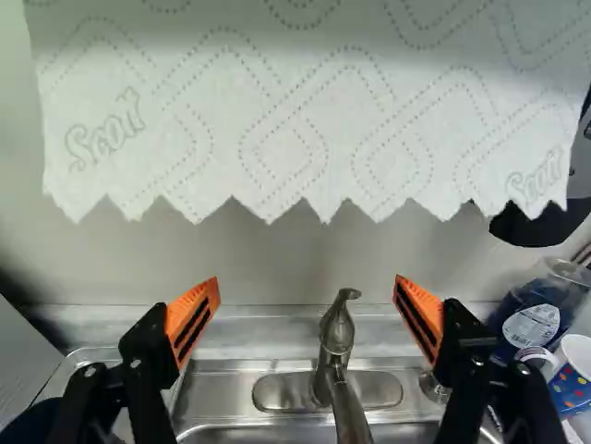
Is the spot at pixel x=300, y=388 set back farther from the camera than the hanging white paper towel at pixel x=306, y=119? yes
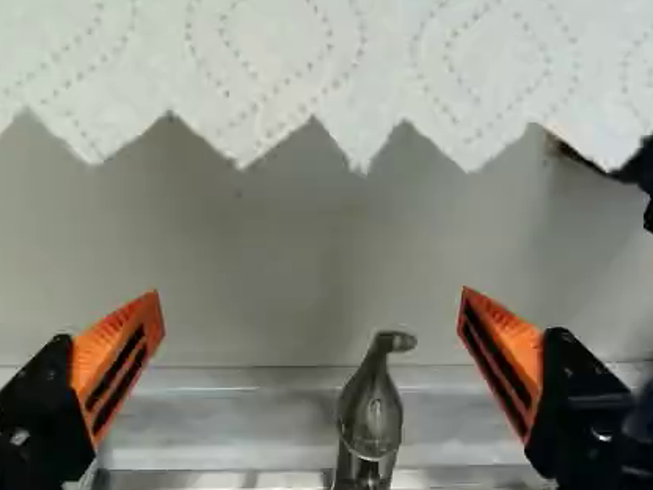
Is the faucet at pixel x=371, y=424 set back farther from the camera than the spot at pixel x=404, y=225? no
